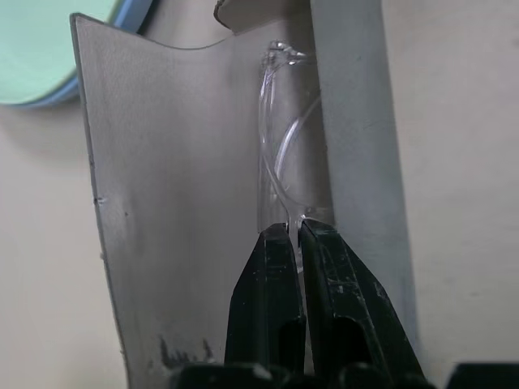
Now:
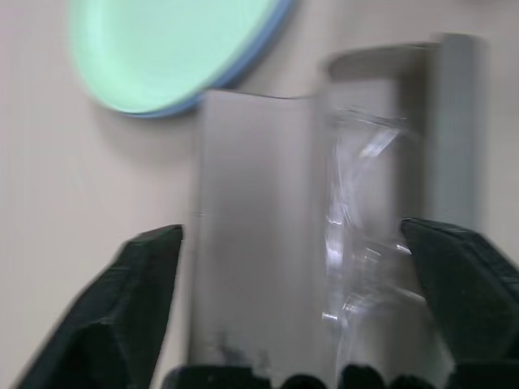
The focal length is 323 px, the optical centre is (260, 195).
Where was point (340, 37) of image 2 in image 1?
out of view
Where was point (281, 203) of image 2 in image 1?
[196, 166]
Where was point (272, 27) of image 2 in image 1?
out of view
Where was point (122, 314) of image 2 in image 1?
on the gripper
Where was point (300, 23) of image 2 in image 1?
out of view
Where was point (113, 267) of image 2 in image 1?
on the gripper
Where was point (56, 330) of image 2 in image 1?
on the gripper
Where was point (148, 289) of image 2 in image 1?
on the gripper
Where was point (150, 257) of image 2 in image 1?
on the gripper
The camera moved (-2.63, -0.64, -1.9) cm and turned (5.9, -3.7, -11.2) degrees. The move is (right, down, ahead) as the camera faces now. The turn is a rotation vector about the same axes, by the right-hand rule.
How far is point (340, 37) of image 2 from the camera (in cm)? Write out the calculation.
In image 1: out of view, so can't triangulate
Estimated depth ≈ 16.9 cm
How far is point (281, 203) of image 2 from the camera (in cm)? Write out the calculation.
In image 1: (196, 166)
Lens distortion: small
Without the rotation = (196, 166) rotated by (-5.9, 3.7, 11.2) degrees = (221, 190)
Shift in x = 221 − 281 = -60 px
Pixels from centre = 221 − 260 = -39 px
Depth = (focal length × move right − pixels from centre × move ahead) ÷ shift = (323 × (-2.63) − (-39) × (-1.9)) ÷ (-60) = (-849.49 − 74.1) ÷ (-60) = -923.59 ÷ (-60) = 15.4 cm
